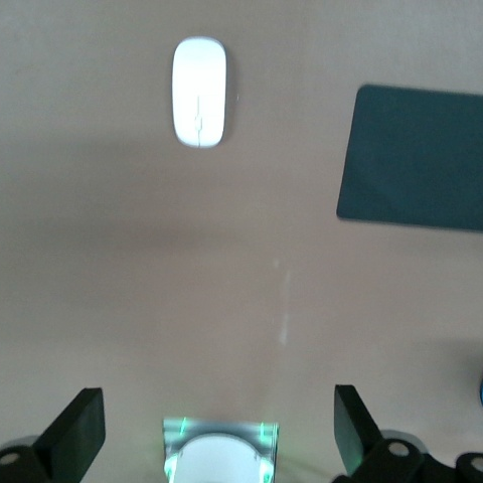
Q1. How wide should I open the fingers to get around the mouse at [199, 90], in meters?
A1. 0.060 m or so.

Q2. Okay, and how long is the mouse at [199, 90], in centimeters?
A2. It comes to about 11.6 cm.

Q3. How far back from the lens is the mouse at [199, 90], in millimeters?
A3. I'd estimate 424 mm.

